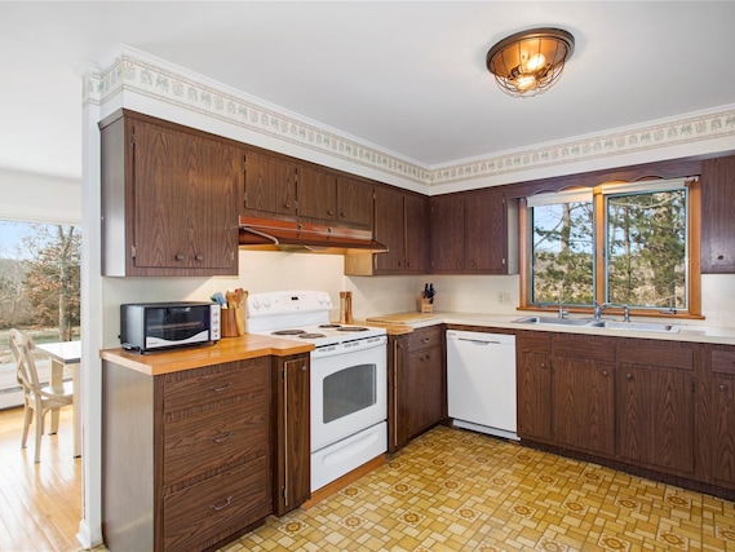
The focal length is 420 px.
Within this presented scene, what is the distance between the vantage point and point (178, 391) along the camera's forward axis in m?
1.90

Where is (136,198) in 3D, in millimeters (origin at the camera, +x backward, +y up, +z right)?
(-2095, 380, -1133)

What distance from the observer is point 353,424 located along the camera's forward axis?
2.78 metres

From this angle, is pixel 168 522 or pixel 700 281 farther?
pixel 700 281

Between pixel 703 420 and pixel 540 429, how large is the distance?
1.02 meters

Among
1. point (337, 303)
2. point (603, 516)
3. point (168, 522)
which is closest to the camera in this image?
point (168, 522)

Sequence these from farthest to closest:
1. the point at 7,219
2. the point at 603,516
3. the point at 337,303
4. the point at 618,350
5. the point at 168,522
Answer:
the point at 7,219
the point at 337,303
the point at 618,350
the point at 603,516
the point at 168,522

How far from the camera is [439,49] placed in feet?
6.78

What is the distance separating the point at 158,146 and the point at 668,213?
353cm

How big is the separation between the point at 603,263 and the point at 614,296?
29 centimetres

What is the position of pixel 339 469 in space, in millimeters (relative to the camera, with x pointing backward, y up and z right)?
(-2672, -1228, -179)

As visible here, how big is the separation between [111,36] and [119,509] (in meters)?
2.25

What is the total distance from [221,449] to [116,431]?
53 centimetres

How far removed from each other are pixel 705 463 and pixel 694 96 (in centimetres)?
226

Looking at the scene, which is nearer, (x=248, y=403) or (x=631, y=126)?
(x=248, y=403)

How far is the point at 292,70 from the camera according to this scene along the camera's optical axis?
2.30m

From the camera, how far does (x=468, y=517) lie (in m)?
2.35

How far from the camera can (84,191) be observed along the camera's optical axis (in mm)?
2255

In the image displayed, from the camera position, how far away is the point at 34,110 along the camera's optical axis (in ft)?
9.56

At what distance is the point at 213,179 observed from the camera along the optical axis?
2.42 metres

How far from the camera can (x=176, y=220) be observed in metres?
2.25

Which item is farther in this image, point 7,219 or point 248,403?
point 7,219

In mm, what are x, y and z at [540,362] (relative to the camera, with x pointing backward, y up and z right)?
(-3167, -659, 1318)
